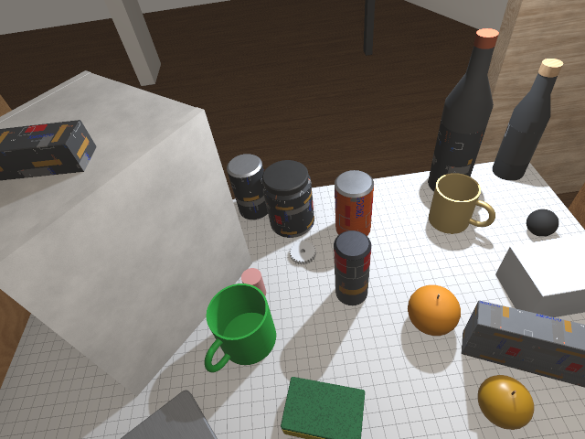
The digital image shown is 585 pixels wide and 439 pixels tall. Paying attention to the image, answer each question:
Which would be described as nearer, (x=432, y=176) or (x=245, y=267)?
(x=245, y=267)

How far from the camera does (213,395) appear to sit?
0.549 m

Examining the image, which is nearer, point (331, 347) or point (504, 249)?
point (331, 347)

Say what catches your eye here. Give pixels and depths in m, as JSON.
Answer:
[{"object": "can", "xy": [354, 201], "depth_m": 0.627}, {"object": "bottle", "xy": [465, 113], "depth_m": 0.623}, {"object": "sponge", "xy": [323, 411], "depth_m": 0.491}]

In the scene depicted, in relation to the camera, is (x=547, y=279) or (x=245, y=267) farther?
(x=245, y=267)

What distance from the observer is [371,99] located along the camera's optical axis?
2.552 metres

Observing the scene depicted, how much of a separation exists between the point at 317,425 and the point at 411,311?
20.4 cm

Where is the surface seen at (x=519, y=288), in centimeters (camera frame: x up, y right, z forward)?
(-10.3, 33.8, 56.8)

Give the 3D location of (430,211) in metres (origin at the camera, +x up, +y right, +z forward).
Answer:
(0.014, 0.256, 0.705)

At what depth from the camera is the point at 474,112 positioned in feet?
2.029

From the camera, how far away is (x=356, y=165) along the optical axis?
212.1 cm

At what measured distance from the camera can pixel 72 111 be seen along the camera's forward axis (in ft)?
1.620

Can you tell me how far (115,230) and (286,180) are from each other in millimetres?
306

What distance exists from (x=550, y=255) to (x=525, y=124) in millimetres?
255

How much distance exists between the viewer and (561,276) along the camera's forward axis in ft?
1.746

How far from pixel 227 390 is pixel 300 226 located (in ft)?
0.982

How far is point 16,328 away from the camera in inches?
25.17

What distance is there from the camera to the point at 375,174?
2.061 m
